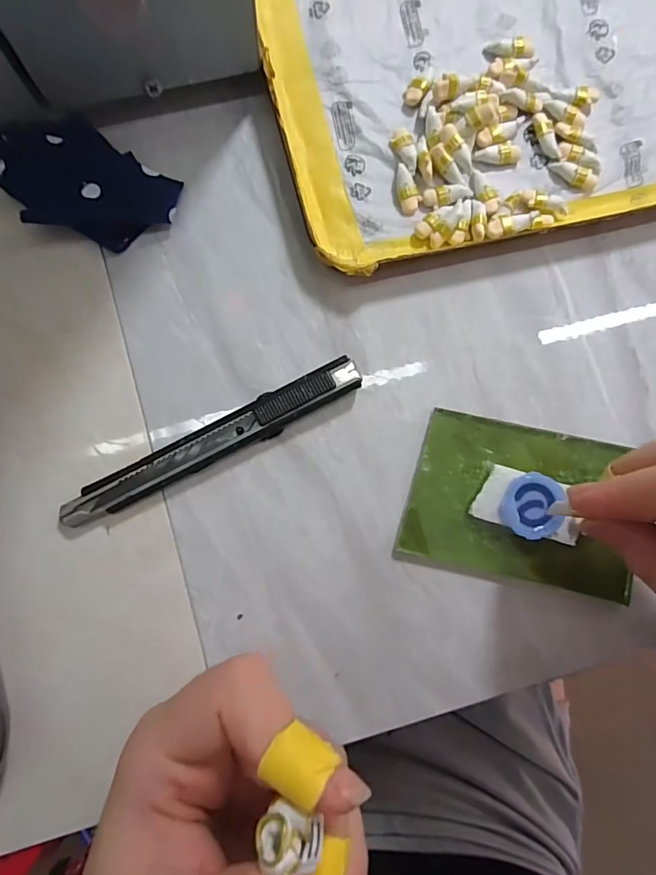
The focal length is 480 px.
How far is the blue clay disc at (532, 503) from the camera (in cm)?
20.4
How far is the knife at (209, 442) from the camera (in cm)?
20.2
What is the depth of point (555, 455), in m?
0.205
